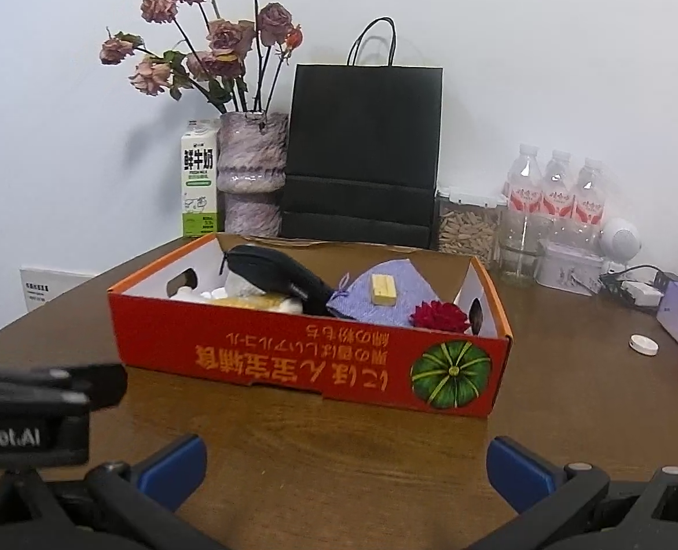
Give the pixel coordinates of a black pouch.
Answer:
(278, 271)

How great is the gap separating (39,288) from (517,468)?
4.868ft

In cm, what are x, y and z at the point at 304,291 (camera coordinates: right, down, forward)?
(-3.1, 1.5, 39.2)

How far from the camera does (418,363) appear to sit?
30.9 centimetres

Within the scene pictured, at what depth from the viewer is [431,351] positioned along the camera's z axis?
0.998 feet

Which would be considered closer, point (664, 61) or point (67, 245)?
point (664, 61)

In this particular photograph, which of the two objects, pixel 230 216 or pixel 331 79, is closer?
pixel 331 79

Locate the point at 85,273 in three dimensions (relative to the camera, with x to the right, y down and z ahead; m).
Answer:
(-0.734, -0.028, 1.102)

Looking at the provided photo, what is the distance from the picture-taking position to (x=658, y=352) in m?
0.448

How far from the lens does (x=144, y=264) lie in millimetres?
677

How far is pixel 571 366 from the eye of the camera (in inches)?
15.95

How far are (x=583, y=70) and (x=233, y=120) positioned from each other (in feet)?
2.161

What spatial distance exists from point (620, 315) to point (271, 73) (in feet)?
2.561

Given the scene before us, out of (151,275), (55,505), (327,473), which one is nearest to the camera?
(55,505)

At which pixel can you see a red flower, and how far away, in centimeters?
(439, 317), 37.0 centimeters

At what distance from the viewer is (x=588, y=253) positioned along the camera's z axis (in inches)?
26.15

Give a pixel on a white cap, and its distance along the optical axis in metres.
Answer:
(643, 346), 0.444 metres

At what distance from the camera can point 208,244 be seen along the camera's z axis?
0.534 meters

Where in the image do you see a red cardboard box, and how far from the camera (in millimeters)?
[289, 358], 327 millimeters

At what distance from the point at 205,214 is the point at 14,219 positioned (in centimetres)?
87.2

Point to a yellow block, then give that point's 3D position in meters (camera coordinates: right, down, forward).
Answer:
(384, 289), at (0.042, 0.013, 0.400)

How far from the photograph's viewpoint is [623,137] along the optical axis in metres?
0.671
